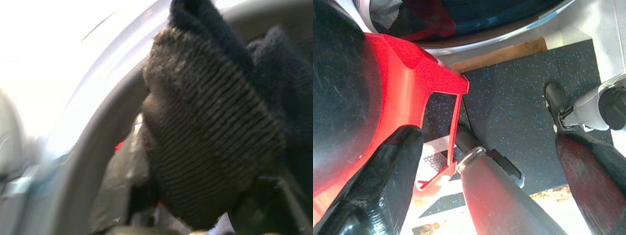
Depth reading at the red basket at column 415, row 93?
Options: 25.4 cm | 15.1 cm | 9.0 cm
25.4 cm
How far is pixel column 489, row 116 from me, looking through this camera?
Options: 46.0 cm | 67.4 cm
67.4 cm
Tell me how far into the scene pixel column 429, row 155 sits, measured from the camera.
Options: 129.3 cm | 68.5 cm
68.5 cm
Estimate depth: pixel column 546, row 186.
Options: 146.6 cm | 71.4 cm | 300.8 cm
71.4 cm
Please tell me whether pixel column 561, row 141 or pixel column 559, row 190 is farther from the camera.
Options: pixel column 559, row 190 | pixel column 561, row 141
pixel column 559, row 190
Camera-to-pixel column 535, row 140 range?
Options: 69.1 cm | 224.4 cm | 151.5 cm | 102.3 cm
69.1 cm
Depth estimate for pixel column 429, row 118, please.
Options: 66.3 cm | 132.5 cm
66.3 cm
